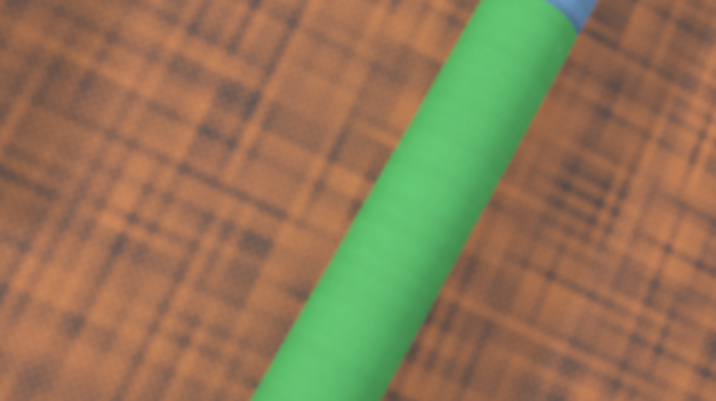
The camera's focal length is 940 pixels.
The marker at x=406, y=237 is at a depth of 106 mm.
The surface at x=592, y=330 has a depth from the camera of 124 mm.
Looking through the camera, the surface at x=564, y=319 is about 124 mm away.
